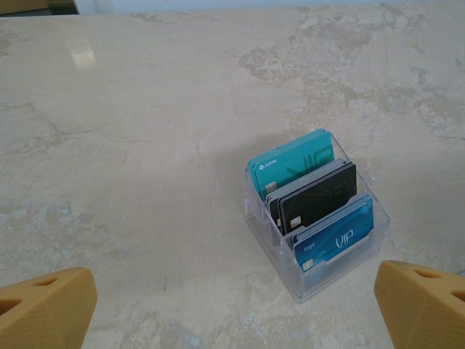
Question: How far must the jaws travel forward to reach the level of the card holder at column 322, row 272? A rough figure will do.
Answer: 0.11 meters

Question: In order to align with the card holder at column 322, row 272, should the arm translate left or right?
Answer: right

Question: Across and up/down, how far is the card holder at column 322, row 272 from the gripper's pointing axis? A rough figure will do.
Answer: right by 0.08 meters, then down by 0.11 meters

